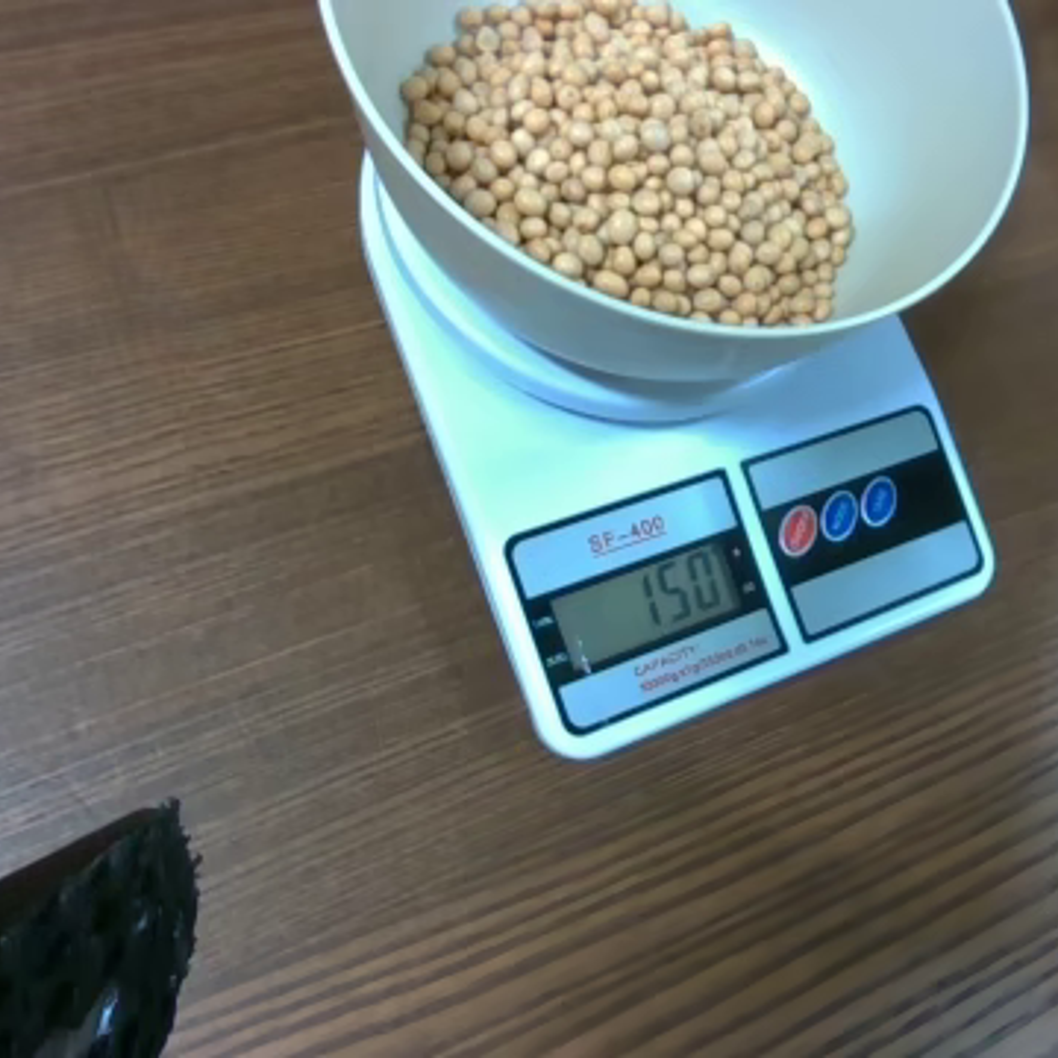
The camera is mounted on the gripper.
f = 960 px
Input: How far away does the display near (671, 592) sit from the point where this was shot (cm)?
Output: 26.3 cm.
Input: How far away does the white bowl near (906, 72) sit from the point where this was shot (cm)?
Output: 26.3 cm.
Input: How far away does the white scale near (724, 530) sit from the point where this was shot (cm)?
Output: 27.1 cm.
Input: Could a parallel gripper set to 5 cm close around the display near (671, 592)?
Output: Yes.
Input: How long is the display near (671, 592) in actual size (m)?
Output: 0.049 m.
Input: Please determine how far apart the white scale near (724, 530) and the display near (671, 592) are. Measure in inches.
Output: 0.9 in.
